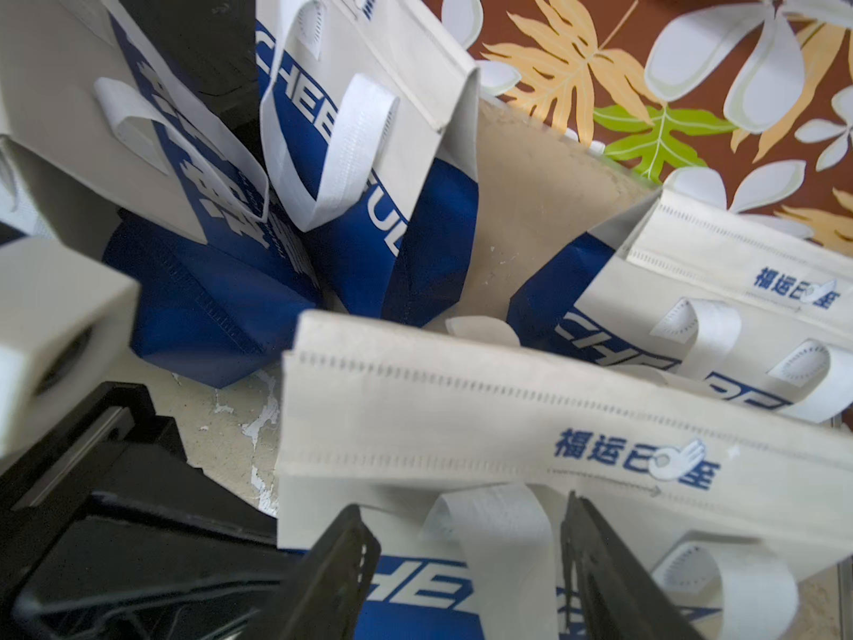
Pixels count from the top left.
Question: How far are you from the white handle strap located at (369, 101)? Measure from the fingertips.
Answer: around 18.9 cm

